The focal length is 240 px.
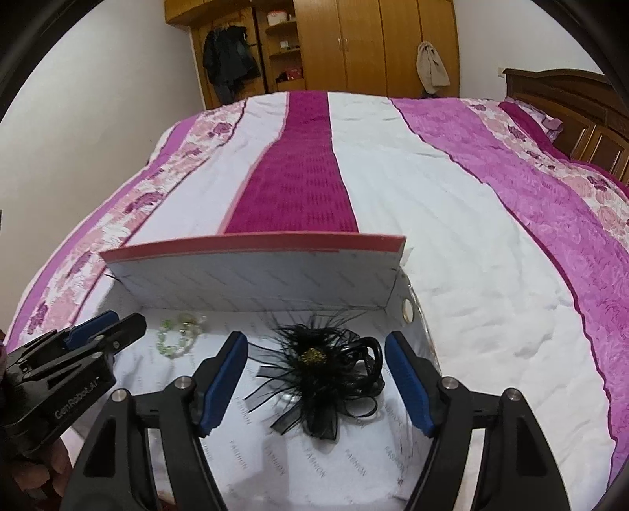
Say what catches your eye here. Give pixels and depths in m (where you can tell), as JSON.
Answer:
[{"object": "dark wooden headboard", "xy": [569, 102]}, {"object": "beige bag", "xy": [430, 67]}, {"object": "box", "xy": [256, 279], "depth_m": 0.182}]

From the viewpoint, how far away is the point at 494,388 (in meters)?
0.129

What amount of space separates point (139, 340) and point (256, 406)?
0.148m

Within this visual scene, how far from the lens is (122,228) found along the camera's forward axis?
36.0 centimetres

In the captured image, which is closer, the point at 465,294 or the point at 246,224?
the point at 465,294

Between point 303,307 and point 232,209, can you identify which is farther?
point 232,209

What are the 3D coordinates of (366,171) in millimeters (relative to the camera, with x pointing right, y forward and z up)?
(95, 409, 186)

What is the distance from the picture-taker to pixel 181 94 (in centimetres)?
185.9

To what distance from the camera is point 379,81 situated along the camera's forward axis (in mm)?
1717

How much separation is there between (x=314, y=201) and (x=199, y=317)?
230 mm

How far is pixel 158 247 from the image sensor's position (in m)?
0.161

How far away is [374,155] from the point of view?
478mm

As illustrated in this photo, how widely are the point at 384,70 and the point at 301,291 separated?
8.247ft

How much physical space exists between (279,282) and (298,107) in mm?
968

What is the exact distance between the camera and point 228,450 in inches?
4.95

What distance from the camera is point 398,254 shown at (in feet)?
0.478

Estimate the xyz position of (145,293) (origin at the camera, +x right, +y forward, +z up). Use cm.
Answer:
(-17.6, 20.6, -2.1)

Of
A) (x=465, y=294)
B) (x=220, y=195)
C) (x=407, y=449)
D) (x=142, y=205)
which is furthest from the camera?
(x=142, y=205)
